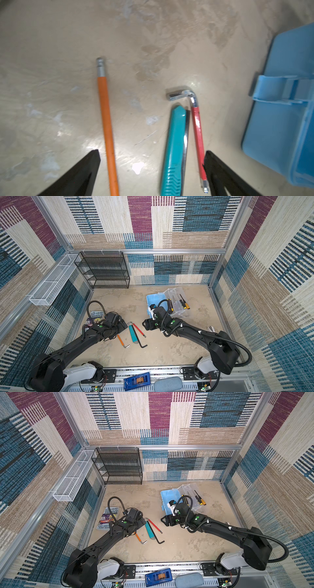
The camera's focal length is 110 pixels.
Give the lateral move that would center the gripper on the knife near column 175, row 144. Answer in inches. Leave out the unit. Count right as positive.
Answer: 1.5
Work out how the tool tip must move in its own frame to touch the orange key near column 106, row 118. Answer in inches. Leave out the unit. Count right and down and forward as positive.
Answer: (-2.1, 0.0, 1.9)
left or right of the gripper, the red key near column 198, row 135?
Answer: right
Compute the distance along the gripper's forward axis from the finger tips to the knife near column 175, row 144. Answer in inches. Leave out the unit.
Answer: 2.2
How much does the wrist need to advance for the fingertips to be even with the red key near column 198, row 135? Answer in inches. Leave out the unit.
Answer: 2.9
